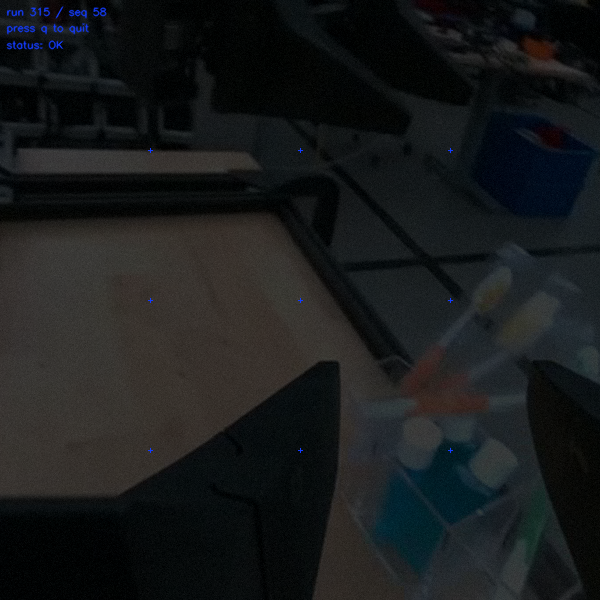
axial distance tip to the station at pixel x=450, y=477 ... 18.0 cm
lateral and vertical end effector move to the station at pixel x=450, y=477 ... right: 3.2 cm, down: 16.9 cm
